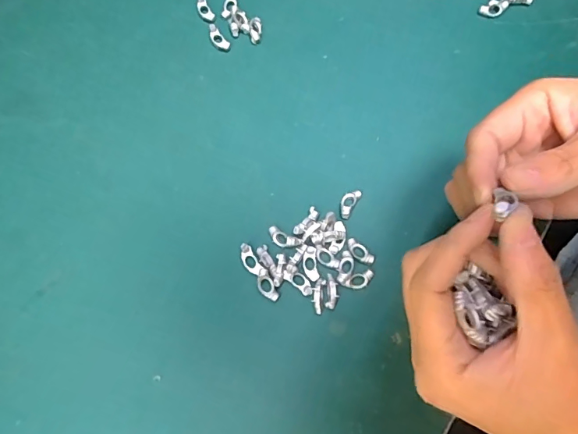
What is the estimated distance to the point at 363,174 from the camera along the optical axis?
299 millimetres

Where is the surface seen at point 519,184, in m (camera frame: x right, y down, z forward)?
(0.090, -0.013, 0.171)

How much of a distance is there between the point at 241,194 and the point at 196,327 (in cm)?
8.9

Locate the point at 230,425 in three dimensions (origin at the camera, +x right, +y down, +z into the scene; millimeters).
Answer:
(-33, 119, 259)

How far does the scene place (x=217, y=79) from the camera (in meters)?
0.33

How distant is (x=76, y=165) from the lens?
1.035 ft

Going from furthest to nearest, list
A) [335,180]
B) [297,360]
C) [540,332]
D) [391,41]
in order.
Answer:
[391,41]
[335,180]
[297,360]
[540,332]

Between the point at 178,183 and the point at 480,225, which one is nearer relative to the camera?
the point at 480,225

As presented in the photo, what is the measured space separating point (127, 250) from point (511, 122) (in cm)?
23.3

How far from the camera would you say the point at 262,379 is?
26.6 centimetres

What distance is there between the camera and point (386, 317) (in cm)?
26.9

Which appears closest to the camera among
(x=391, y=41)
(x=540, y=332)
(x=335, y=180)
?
(x=540, y=332)

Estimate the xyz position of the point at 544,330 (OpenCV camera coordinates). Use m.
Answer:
(0.092, 0.041, 0.157)

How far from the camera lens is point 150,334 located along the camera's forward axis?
0.28 meters

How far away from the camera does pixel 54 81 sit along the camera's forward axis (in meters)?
0.34

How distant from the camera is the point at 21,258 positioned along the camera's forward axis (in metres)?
0.30

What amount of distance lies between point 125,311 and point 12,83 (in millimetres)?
194

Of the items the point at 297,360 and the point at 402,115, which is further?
the point at 402,115

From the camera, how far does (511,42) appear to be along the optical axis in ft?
1.07

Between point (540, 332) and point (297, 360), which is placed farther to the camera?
point (297, 360)

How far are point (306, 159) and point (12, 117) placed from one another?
212 mm

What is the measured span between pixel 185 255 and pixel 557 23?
318 millimetres

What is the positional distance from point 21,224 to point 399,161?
252 millimetres
